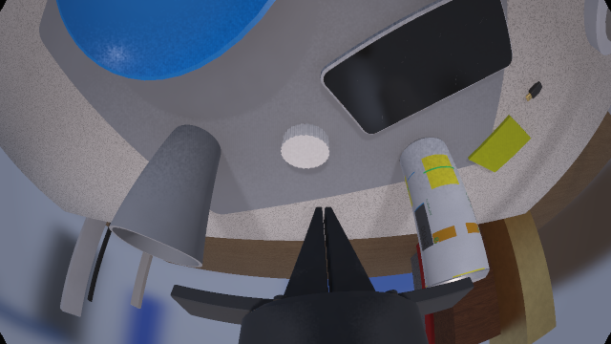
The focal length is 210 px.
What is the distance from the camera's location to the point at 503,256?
1.185 meters

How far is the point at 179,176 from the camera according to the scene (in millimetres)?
145

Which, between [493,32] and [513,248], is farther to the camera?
[513,248]

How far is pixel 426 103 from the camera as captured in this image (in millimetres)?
145

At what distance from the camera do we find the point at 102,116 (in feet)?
0.545

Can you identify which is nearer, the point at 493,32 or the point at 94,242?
the point at 493,32

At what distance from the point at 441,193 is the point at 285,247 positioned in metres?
2.444

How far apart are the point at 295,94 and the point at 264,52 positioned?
4.1cm

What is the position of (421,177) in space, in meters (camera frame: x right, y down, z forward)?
(0.097, 0.004, 0.162)

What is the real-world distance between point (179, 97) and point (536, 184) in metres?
0.556

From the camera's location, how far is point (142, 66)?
0.104 m

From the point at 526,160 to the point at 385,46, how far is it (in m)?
0.283

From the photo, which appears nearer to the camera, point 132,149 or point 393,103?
point 393,103

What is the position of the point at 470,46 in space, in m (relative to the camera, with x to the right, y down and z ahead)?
(0.115, -0.088, 0.100)

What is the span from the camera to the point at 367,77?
134 mm

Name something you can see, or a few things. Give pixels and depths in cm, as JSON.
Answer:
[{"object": "phone", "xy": [419, 61], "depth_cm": 11.8}, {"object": "can", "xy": [442, 214], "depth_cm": 13.3}, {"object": "tile", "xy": [500, 145], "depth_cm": 17.3}, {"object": "cup", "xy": [172, 199], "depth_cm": 13.2}, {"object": "plug", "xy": [533, 91], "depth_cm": 11.1}, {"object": "cap", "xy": [305, 146], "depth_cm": 18.2}]

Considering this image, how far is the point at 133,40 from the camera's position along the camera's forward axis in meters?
0.097

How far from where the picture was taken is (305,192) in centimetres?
26.5
